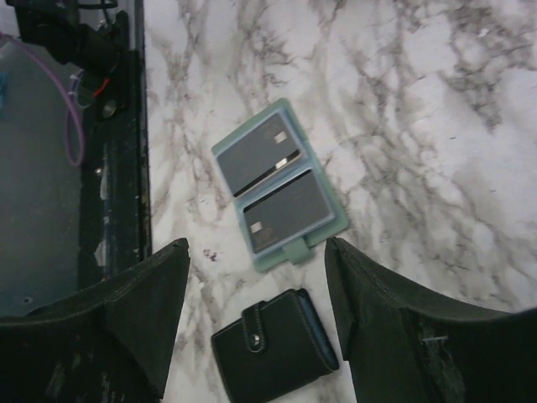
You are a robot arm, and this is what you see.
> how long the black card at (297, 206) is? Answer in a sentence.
That's around 8.4cm.
